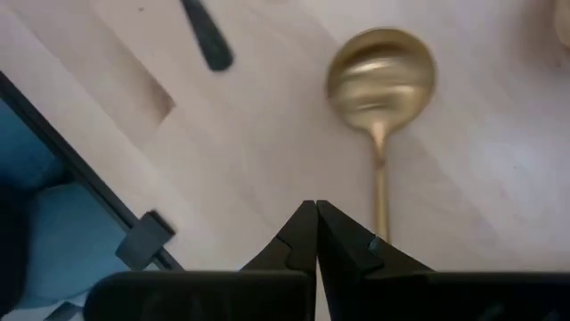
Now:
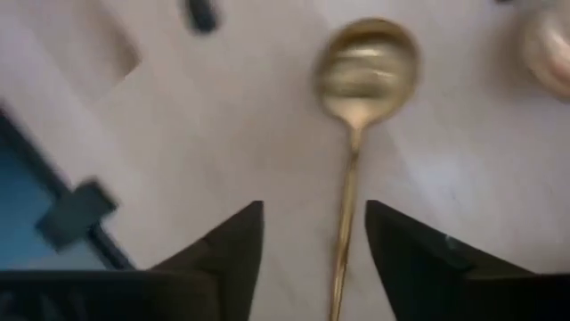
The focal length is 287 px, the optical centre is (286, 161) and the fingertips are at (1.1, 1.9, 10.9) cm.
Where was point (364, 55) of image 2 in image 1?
[374, 66]
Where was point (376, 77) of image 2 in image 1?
[389, 84]
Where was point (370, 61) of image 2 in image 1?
[381, 71]
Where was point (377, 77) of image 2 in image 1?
[390, 84]
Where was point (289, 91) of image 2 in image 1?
[307, 111]
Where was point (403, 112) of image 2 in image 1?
[425, 113]
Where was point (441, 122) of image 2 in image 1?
[472, 116]
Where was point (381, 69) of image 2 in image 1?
[393, 77]
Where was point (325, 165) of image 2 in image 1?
[353, 175]
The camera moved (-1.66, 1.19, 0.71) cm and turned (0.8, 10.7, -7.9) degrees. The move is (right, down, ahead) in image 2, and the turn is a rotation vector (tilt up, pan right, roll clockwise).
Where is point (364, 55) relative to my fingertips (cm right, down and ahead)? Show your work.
In image 1: (374, 66)
Lens distortion: small
Corrected for the turn = (374, 66) rotated by (-0.8, -10.7, 7.9) degrees = (329, 83)
Shift in x = 329 - 364 = -35 px
Pixels from centre = 329 - 286 = 43 px
Depth = (focal length × move right - pixels from centre × move ahead) / shift = (287 × (-1.66) - 43 × 0.71) / (-35) = (-476.42 - 30.53) / (-35) = -506.95 / (-35) = 14.5 cm
Right of the camera = (x - centre x) × depth / focal length = (364 - 286) × 14.5 / 287 = 3.9 cm
Down from the camera = (y - centre y) × depth / focal length = (55 - 161) × 14.5 / 287 = -5.4 cm
From the fingertips = (right, down, depth) - fingertips = (3.9, -5.4, 14.5) - (1.1, 1.9, 10.9) = (2.8, -7.3, 3.6) cm
Between the fingers? no
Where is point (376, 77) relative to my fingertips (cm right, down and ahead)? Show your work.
In image 1: (389, 84)
Lens distortion: small
Corrected for the turn = (389, 84) rotated by (-0.8, -10.7, 7.9) degrees = (340, 102)
Shift in x = 340 - 376 = -36 px
Pixels from centre = 340 - 286 = 54 px
Depth = (focal length × move right - pixels from centre × move ahead) / shift = (287 × (-1.66) - 54 × 0.71) / (-36) = (-476.42 - 38.34) / (-36) = -514.76 / (-36) = 14.3 cm
Right of the camera = (x - centre x) × depth / focal length = (376 - 286) × 14.3 / 287 = 4.5 cm
Down from the camera = (y - centre y) × depth / focal length = (77 - 161) × 14.3 / 287 = -4.2 cm
From the fingertips = (right, down, depth) - fingertips = (4.5, -4.2, 14.3) - (1.1, 1.9, 10.9) = (3.4, -6.1, 3.4) cm
Between the fingers? no
